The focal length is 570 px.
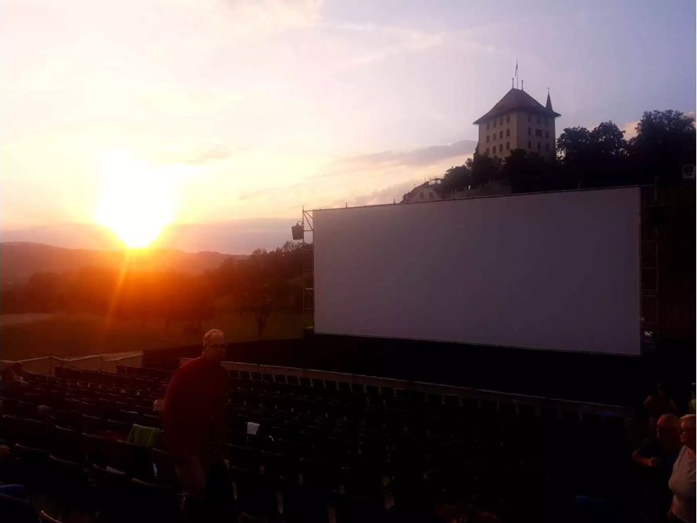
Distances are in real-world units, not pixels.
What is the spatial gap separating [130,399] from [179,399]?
3.59 metres

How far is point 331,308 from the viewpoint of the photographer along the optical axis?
1248cm

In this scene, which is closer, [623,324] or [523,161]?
[623,324]

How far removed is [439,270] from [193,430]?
27.5ft

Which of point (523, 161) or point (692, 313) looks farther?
point (523, 161)

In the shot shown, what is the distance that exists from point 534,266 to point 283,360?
614 centimetres

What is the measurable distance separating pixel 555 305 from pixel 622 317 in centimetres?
106

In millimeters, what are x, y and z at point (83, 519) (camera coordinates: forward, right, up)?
(3763, -1738, -1695)

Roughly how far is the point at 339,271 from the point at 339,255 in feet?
1.16

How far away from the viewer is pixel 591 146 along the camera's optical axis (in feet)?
89.3

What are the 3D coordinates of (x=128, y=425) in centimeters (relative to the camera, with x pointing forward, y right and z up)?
(500, -192, -143)

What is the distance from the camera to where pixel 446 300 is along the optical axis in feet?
36.1

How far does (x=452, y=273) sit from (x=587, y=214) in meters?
2.62

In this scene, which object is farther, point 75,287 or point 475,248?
point 75,287

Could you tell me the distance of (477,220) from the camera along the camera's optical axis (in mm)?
10706

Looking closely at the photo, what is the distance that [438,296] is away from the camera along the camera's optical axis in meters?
11.1

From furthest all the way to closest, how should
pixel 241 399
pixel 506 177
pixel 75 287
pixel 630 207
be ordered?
pixel 506 177 → pixel 75 287 → pixel 630 207 → pixel 241 399

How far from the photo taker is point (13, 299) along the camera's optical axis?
12811 millimetres

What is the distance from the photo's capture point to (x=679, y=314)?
38.2 ft

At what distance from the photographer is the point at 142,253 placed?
1612cm

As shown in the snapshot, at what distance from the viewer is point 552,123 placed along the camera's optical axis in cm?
3886

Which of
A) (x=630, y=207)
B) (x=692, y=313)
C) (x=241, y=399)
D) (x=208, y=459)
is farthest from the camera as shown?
(x=692, y=313)

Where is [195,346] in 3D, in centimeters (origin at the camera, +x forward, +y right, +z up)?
(1350, -360, -201)
